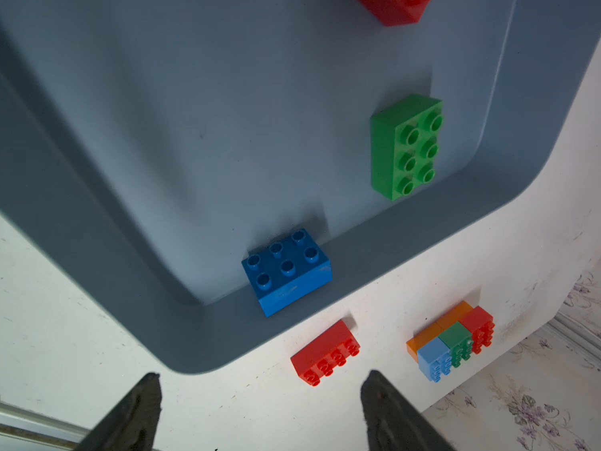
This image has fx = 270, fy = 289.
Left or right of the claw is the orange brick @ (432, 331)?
Right
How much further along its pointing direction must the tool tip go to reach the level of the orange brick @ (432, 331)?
~7.8 inches
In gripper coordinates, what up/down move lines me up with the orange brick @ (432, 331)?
Down: 7.1 inches
